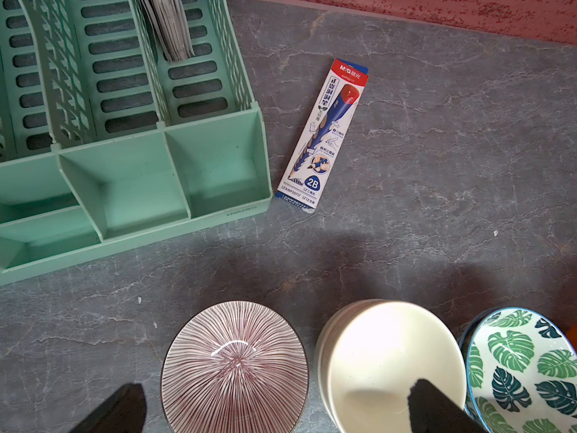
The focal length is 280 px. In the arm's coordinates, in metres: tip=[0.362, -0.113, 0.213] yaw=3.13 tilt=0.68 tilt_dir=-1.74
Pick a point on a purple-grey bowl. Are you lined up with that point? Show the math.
Purple-grey bowl: pixel (234, 386)
Where the gripper would land if lowered vertically: (253, 335)
Offset right in the image ≈ -0.017 m
Offset up in the image ≈ -0.042 m
Image right, in the arm's axes = (cos(yaw), sin(yaw)) = (cos(3.13), sin(3.13)) = (-1.000, 0.012)
Image up, in the arm's axes = (-sin(yaw), cos(yaw)) = (-0.012, -1.000)
Move = offset right × image right + offset up × image up = -0.017 × (-1.000, 0.012) + (-0.042) × (-0.012, -1.000) = (0.018, 0.042) m
New position = tip + move = (0.362, -0.113) + (0.018, 0.042) = (0.380, -0.071) m
Length of the move = √(0.018² + 0.042²) = 0.046 m
Lined up (within 0.02 m)? 0.046 ≥ 0.02, so no
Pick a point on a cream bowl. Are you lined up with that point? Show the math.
Cream bowl: pixel (387, 369)
Where the gripper would land if lowered vertically: (253, 335)
Offset right in the image ≈ 0.128 m
Offset up in the image ≈ -0.033 m
Image right, in the arm's axes = (cos(yaw), sin(yaw)) = (cos(3.13), sin(3.13)) = (-1.000, 0.012)
Image up, in the arm's axes = (-sin(yaw), cos(yaw)) = (-0.012, -1.000)
Move = offset right × image right + offset up × image up = 0.128 × (-1.000, 0.012) + (-0.033) × (-0.012, -1.000) = (-0.128, 0.035) m
New position = tip + move = (0.362, -0.113) + (-0.128, 0.035) = (0.234, -0.078) m
Length of the move = √((-0.128)² + 0.035²) = 0.133 m
Lined up (within 0.02 m)? 0.133 ≥ 0.02, so no
